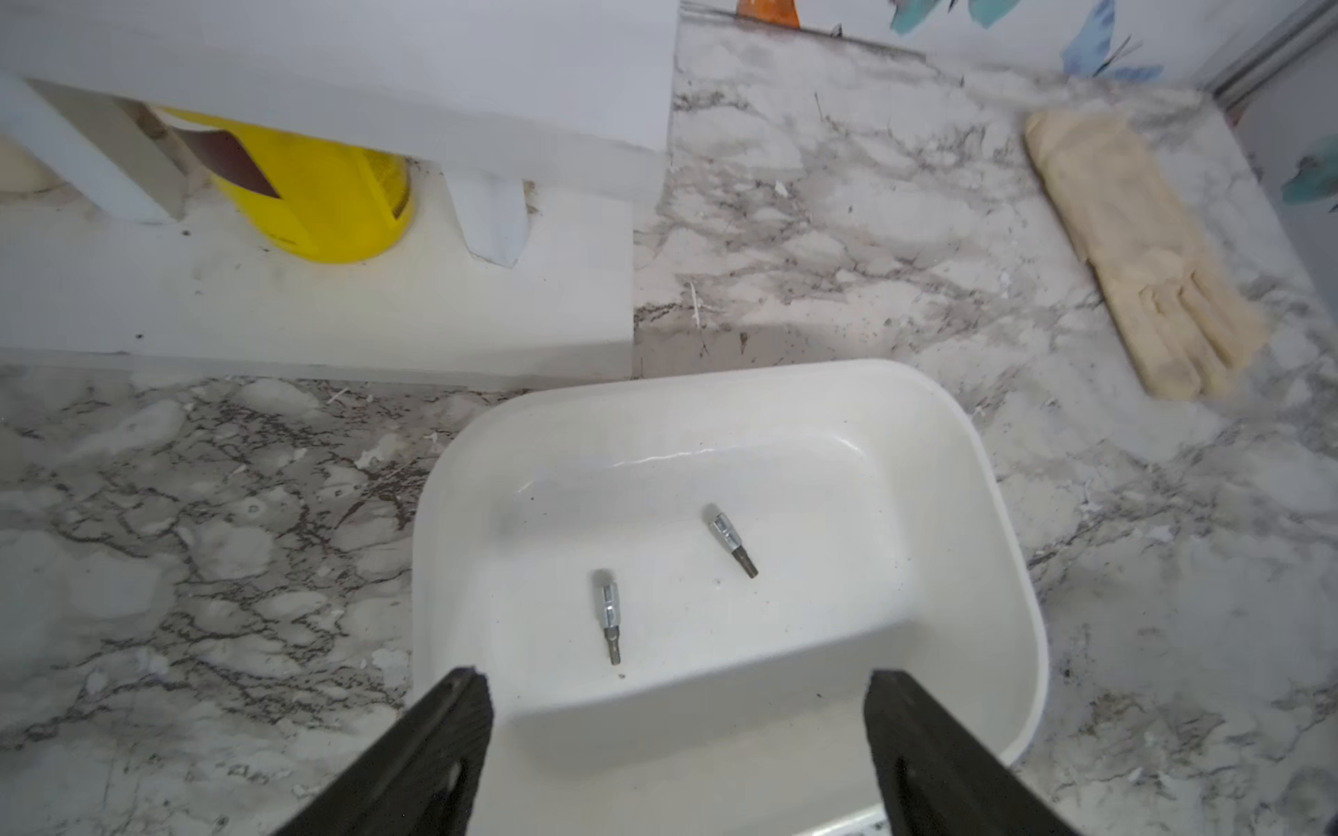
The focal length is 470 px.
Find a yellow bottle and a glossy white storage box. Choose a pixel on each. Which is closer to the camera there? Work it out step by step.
Yellow bottle: pixel (327, 196), depth ~ 19.2 cm
Glossy white storage box: pixel (703, 738), depth ~ 21.8 cm
Compare the depths: 19.2 < 21.8
Answer: yellow bottle
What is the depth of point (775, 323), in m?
0.29
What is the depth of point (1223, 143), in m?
0.45
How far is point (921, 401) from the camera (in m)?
0.23
